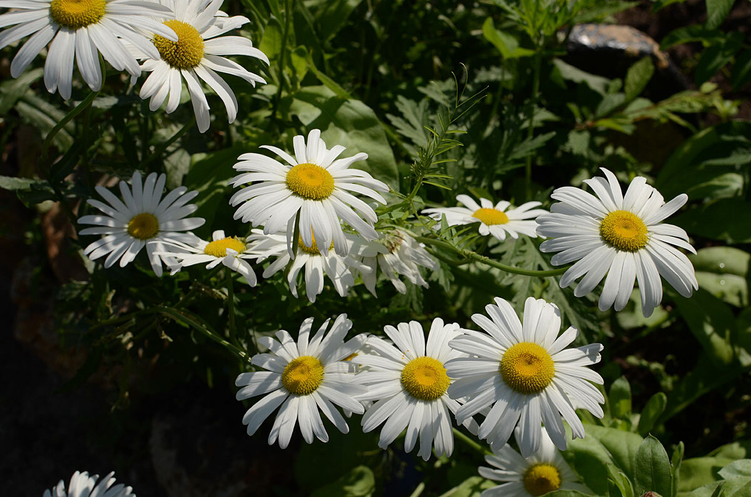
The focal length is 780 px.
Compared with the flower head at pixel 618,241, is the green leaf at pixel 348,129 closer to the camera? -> No.
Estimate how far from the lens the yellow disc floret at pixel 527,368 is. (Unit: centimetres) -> 28.7
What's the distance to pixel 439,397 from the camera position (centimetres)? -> 30.5
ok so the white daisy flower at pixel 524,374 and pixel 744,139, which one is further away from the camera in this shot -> pixel 744,139
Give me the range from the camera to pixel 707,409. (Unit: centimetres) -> 49.3
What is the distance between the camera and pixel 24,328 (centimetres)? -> 54.9
